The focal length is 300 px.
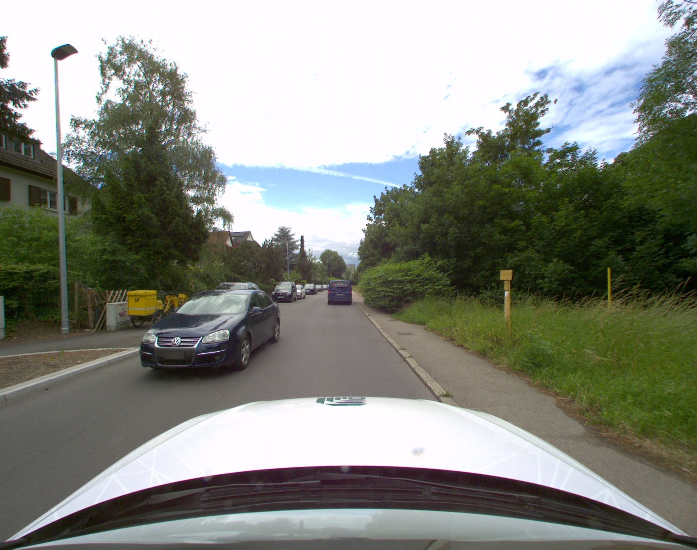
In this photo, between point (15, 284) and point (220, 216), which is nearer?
point (15, 284)

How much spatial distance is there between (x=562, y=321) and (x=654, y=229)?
9.97m

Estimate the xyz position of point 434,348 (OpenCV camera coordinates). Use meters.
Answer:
(1.92, 1.63, 6.83)

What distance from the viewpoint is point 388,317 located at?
13.0m

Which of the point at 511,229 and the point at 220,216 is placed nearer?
the point at 511,229

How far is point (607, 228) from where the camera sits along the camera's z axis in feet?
40.4

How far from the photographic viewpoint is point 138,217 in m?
11.3

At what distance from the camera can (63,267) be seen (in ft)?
32.1

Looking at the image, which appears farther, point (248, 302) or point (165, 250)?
point (165, 250)

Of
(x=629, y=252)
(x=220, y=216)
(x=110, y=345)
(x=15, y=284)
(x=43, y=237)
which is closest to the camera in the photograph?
(x=110, y=345)

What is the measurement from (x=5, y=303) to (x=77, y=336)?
2.01 m

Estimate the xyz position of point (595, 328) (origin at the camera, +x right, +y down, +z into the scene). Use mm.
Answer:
(4164, 902, 5270)

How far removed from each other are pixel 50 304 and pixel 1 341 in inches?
99.1

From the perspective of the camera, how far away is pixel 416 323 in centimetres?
1099

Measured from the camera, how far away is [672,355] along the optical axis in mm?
3785

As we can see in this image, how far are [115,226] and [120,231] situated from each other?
49 centimetres

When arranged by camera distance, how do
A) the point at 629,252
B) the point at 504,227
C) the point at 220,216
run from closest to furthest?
the point at 629,252
the point at 504,227
the point at 220,216

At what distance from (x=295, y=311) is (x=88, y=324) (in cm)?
987

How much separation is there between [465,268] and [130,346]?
616 inches

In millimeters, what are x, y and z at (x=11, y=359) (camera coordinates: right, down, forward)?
(-6867, 1702, 5849)

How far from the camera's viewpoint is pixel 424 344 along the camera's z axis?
23.6 ft

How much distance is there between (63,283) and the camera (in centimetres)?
916

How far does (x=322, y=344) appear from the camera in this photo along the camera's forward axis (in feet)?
25.4
